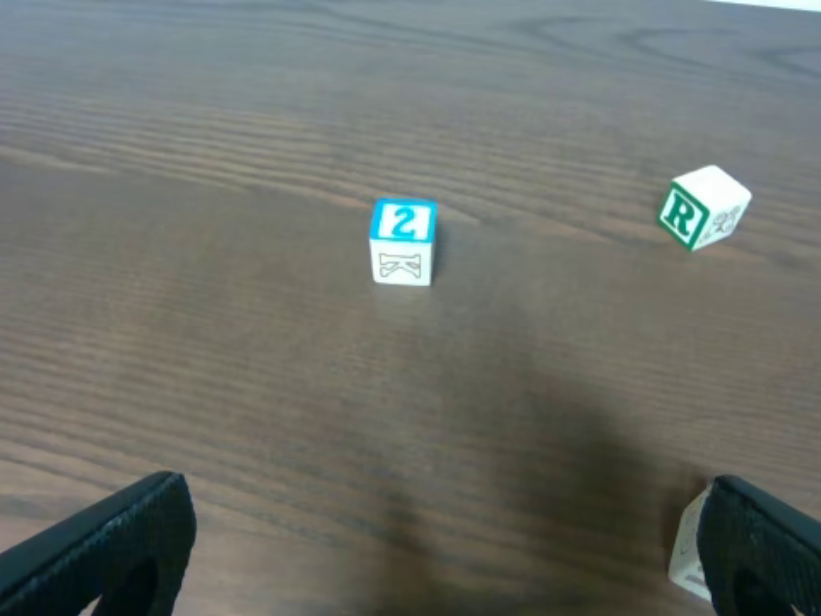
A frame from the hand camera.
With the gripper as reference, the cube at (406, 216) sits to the left.
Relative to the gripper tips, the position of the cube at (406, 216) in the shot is higher.
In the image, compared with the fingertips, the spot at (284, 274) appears higher.
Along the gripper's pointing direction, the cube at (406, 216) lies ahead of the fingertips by 7.3 inches.
